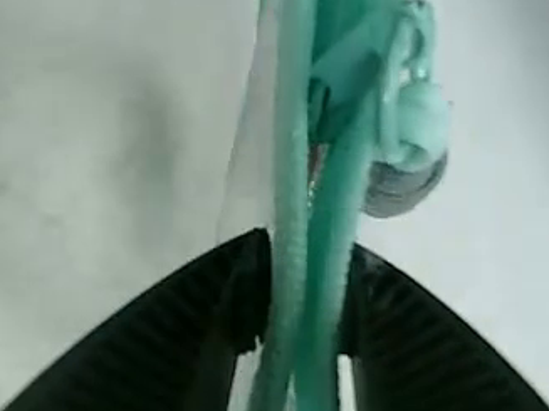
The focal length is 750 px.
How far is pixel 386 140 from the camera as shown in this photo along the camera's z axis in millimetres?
135

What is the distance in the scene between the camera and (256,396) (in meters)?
0.132

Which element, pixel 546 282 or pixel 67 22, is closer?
pixel 67 22

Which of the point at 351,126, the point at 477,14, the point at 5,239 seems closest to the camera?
the point at 351,126

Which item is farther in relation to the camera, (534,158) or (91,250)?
(534,158)

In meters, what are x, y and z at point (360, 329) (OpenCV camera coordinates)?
(0.013, 0.018, 0.115)

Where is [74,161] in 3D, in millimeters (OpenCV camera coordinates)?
(-89, -20, 346)

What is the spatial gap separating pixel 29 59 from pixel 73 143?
0.137ft

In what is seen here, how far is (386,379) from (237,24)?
1.002ft

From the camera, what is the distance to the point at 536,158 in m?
0.459

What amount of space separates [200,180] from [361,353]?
26.7 centimetres

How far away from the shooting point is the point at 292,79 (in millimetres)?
136

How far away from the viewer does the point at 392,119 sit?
0.135m

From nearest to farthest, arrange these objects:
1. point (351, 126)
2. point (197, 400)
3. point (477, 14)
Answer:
point (197, 400), point (351, 126), point (477, 14)

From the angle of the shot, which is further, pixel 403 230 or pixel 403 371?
pixel 403 230

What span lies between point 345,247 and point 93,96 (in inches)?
9.68

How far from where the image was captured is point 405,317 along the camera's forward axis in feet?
0.373

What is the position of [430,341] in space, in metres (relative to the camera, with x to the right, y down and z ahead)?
(0.022, 0.019, 0.108)

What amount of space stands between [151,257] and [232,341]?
0.792 feet

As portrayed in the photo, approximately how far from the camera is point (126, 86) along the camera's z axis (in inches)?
14.06

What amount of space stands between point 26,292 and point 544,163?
0.307 meters

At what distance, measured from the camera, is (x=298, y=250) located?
0.130 m

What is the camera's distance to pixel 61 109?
1.130 feet
